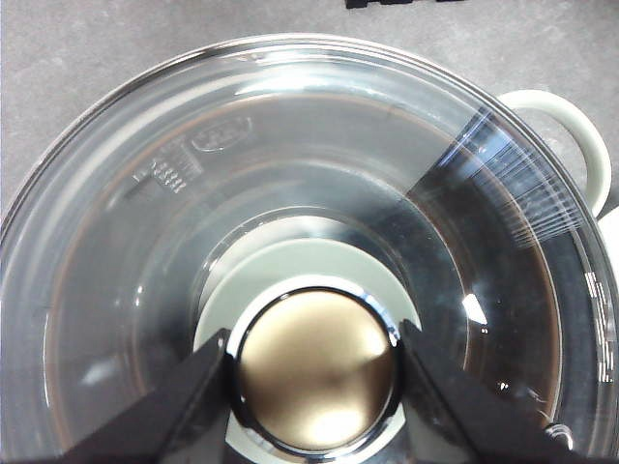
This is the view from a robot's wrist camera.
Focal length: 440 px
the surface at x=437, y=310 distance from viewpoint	27 cm
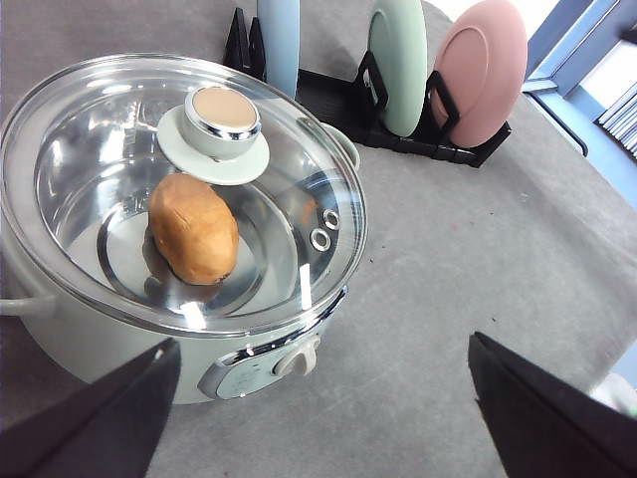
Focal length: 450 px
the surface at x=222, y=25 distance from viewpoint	68 cm
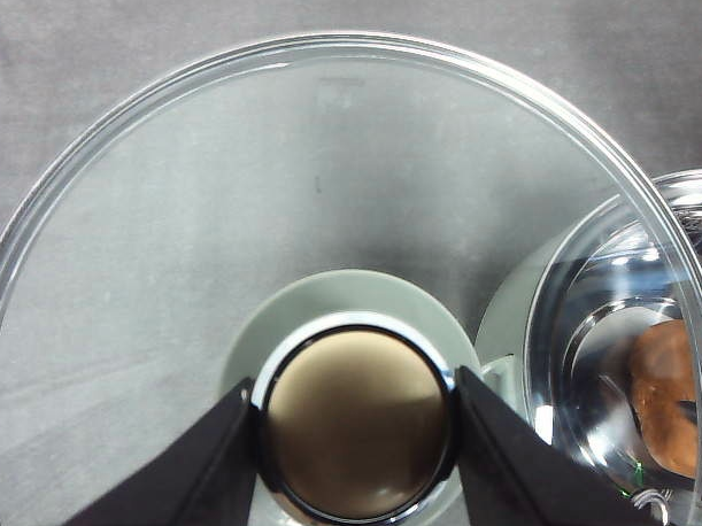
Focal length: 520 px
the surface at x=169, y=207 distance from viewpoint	45 cm
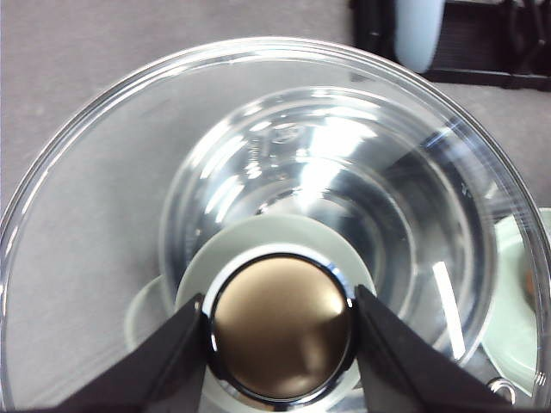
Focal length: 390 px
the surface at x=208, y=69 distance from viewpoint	18 cm
